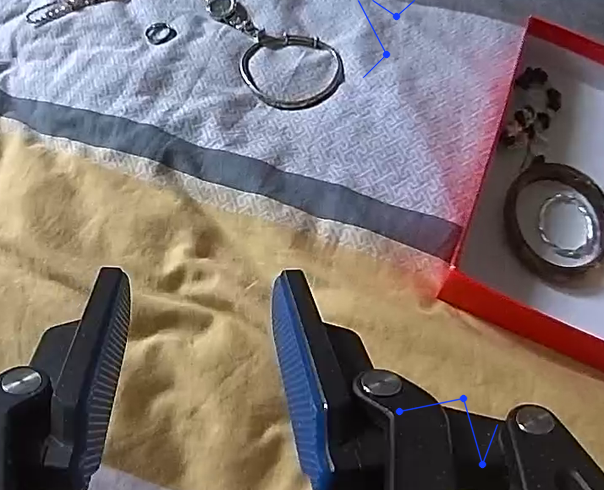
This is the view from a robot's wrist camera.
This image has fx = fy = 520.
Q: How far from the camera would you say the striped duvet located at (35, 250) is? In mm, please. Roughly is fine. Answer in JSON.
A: {"result_mm": 266}
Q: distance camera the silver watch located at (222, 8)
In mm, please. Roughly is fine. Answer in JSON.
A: {"result_mm": 370}
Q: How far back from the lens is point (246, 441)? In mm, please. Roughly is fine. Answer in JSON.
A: {"result_mm": 232}
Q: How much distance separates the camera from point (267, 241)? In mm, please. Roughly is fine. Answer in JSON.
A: {"result_mm": 280}
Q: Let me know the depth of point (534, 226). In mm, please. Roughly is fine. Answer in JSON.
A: {"result_mm": 288}
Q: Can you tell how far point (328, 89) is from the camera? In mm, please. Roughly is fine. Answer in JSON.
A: {"result_mm": 333}
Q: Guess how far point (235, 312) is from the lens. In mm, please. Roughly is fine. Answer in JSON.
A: {"result_mm": 261}
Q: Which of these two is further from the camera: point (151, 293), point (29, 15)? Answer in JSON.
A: {"result": "point (29, 15)"}
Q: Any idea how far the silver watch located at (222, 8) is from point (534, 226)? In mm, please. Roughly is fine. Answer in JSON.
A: {"result_mm": 276}
